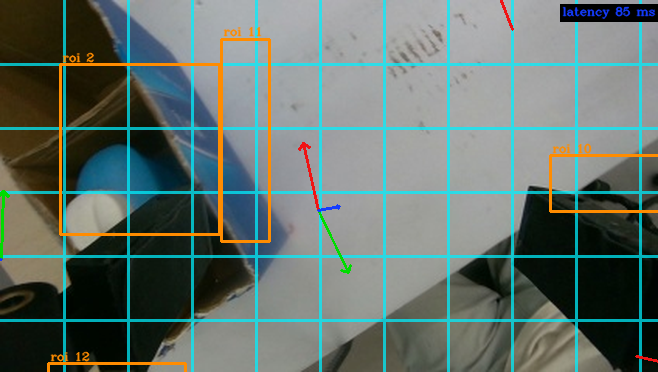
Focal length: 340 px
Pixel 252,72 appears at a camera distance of 37.3 centimeters.
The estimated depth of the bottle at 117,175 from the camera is 20.7 centimeters.
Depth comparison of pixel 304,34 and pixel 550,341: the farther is pixel 550,341.
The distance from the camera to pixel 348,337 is 38.7 centimeters.
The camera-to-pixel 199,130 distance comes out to 28.4 centimeters.
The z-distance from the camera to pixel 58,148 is 22.3 centimeters.
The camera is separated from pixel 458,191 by 38.5 centimeters.
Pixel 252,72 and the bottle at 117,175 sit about 21.0 centimeters from each other.
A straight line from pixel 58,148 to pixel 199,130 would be 9.6 centimeters long.
